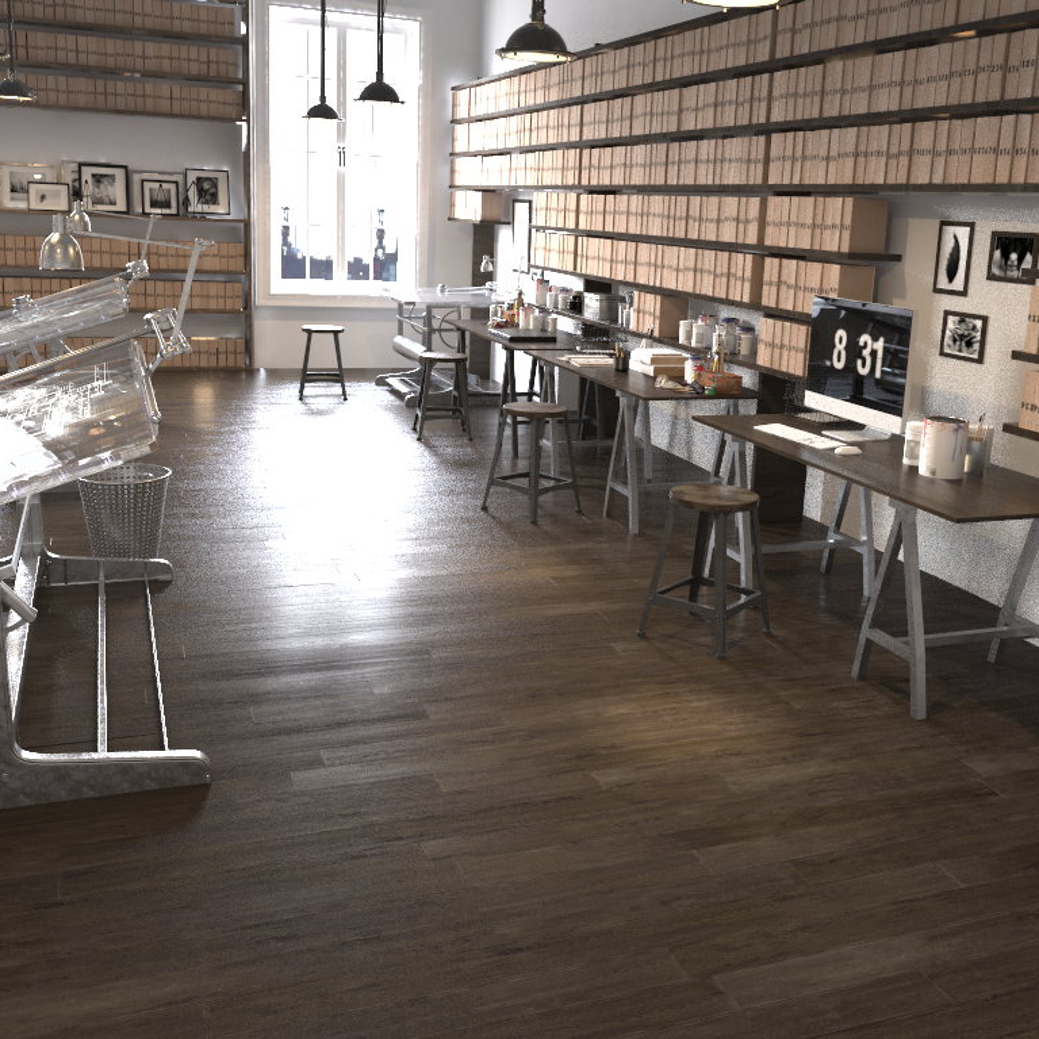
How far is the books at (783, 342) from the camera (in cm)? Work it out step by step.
Endpoints: (787, 321), (779, 370)
True size: about 23.2 cm
Size in pixels = sqrt((787 - 779)^2 + (370 - 321)^2) = 50 px
Focal length: about 1200 px
Distance from the camera = focal length * true size / size in pixels = 1200 * 23.2 / 50 = 556.8 cm
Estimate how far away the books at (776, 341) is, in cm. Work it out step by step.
Endpoints: (775, 319), (771, 367)
True size: about 22.8 cm
Size in pixels = sqrt((775 - 771)^2 + (367 - 319)^2) = 48 px
Distance from the camera = focal length * true size / size in pixels = 1200 * 22.8 / 48 = 570.0 cm
